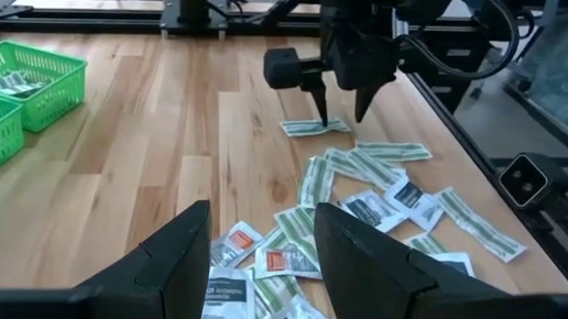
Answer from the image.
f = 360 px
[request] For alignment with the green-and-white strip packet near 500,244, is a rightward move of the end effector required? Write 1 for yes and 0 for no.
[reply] 1
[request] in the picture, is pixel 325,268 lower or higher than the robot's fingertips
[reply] Lower
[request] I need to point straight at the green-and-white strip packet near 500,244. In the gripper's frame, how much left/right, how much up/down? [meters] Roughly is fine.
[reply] Right 0.25 m; down 0.14 m
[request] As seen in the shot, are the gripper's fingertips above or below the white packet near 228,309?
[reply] Above
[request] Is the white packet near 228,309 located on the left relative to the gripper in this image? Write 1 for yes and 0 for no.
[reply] 1
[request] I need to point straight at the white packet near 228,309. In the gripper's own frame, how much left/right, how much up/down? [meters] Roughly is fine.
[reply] Left 0.02 m; down 0.16 m
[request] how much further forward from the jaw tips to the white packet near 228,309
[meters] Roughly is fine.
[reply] About 0.14 m
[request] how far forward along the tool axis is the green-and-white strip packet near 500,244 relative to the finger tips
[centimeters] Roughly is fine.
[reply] About 21 cm
